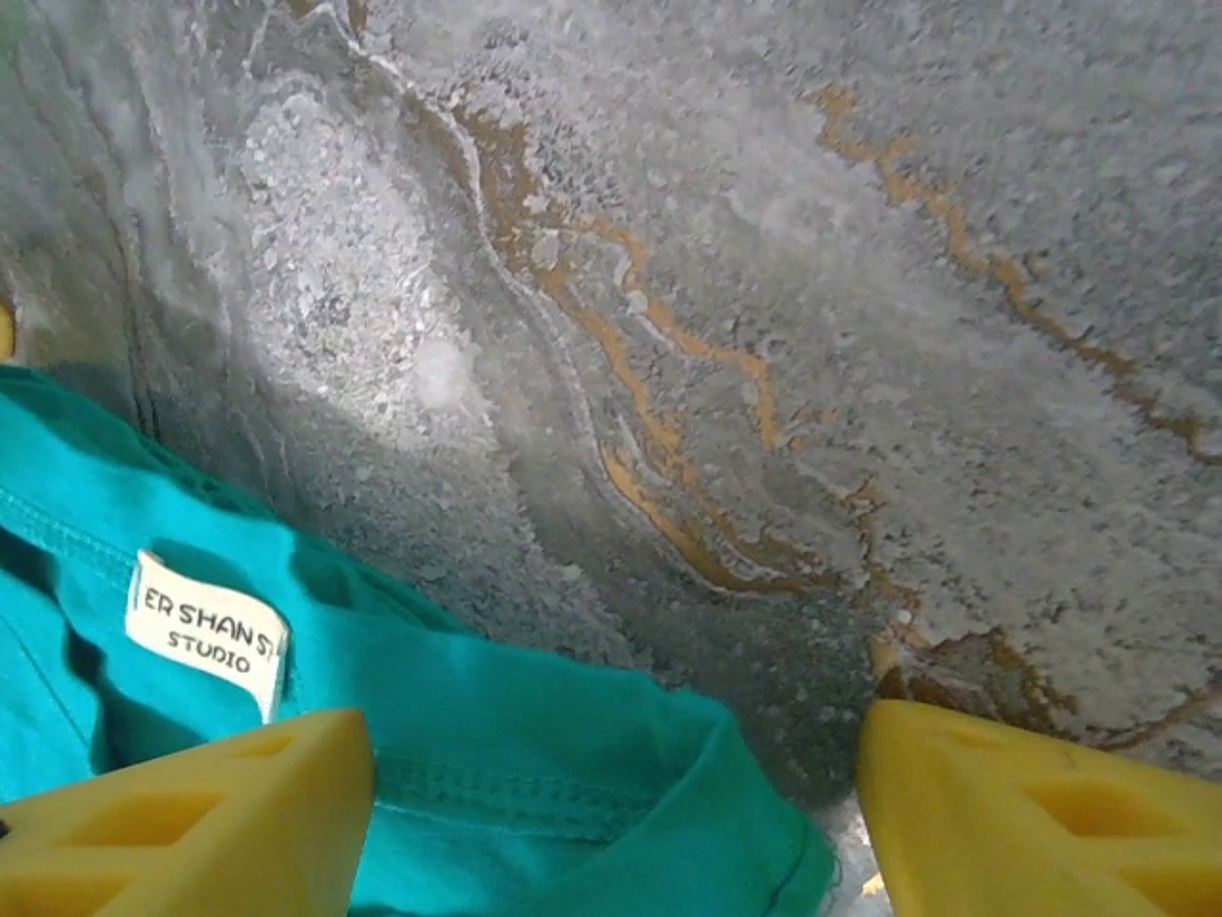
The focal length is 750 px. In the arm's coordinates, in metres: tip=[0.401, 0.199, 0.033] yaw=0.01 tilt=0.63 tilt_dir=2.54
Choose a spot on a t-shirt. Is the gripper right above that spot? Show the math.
T-shirt: pixel (548, 784)
Going straight down, the gripper lands at: (639, 728)
Gap right in the image ~ -0.011 m
Gap up in the image ~ -0.008 m
Image right, in the arm's axes = (cos(yaw), sin(yaw)) = (cos(0.01), sin(0.01)) = (1.000, 0.010)
Image up, in the arm's axes = (-sin(yaw), cos(yaw)) = (-0.010, 1.000)
Move = gap right * image right + gap up * image up = -0.011 * (1.000, 0.010) + (-0.008) * (-0.010, 1.000) = (-0.011, -0.008) m
New position = tip + move = (0.401, 0.199) + (-0.011, -0.008) = (0.390, 0.191) m
Length of the move = sqrt((-0.011)**2 + (-0.008)**2) = 0.014 m
Lined up (within 0.02 m)? 0.014 < 0.02, so yes
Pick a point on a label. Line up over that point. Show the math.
Label: pixel (210, 629)
Going straight down, the gripper lands at: (639, 728)
Gap right in the image ~ -0.075 m
Gap up in the image ~ 0.006 m
Image right, in the arm's axes = (cos(yaw), sin(yaw)) = (cos(0.01), sin(0.01)) = (1.000, 0.010)
Image up, in the arm's axes = (-sin(yaw), cos(yaw)) = (-0.010, 1.000)
Move = gap right * image right + gap up * image up = -0.075 * (1.000, 0.010) + 0.006 * (-0.010, 1.000) = (-0.075, 0.005) m
New position = tip + move = (0.401, 0.199) + (-0.075, 0.005) = (0.326, 0.204) m
Length of the move = sqrt((-0.075)**2 + 0.005**2) = 0.075 m
Lined up before the move (within 0.02 m)? 0.075 >= 0.02, so no
